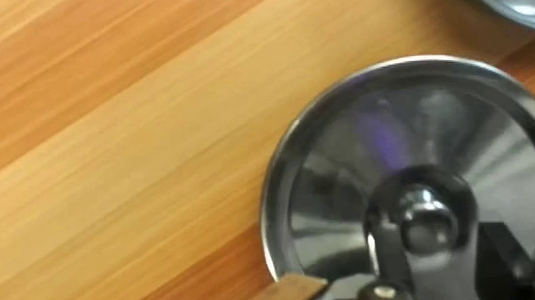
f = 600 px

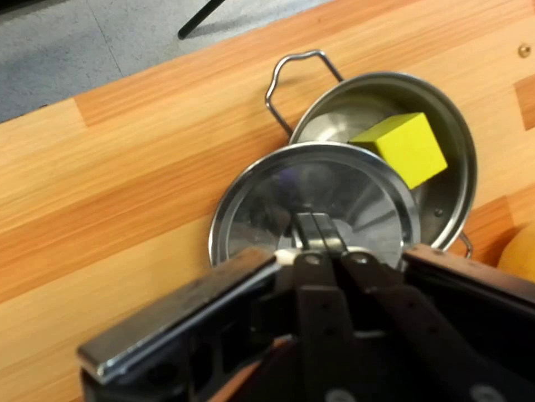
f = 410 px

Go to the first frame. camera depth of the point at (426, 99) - 177 millimetres
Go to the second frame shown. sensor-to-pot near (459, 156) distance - 209 millimetres
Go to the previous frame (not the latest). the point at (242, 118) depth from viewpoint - 205 millimetres
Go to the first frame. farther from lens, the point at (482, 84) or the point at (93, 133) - The point at (93, 133)
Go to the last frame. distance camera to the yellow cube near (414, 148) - 193 millimetres
